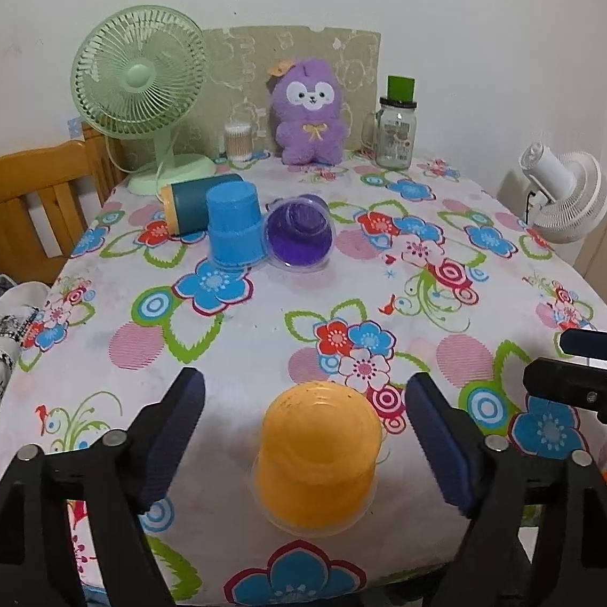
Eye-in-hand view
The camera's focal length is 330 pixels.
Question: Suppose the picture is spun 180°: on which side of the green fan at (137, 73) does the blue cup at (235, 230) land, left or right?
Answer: Left.

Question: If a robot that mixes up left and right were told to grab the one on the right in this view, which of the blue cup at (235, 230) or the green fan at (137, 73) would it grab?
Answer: The green fan.

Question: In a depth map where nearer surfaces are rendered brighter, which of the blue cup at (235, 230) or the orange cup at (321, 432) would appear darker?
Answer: The blue cup.

